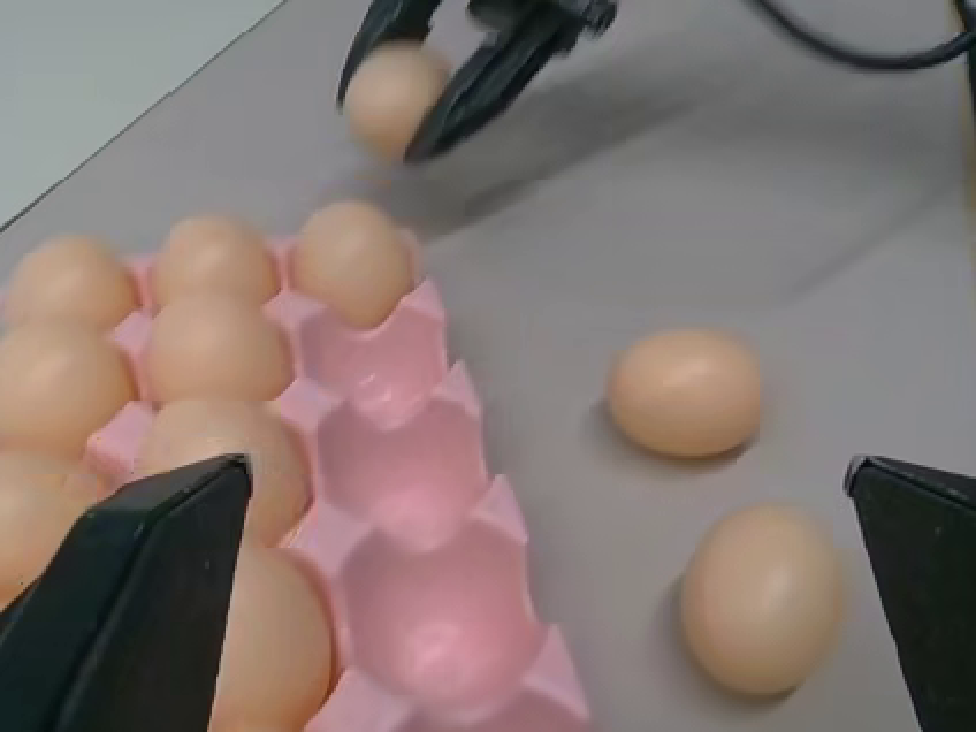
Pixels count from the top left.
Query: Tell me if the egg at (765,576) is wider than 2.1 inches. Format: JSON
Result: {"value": false}
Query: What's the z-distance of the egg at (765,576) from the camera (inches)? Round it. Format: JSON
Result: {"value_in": 8}
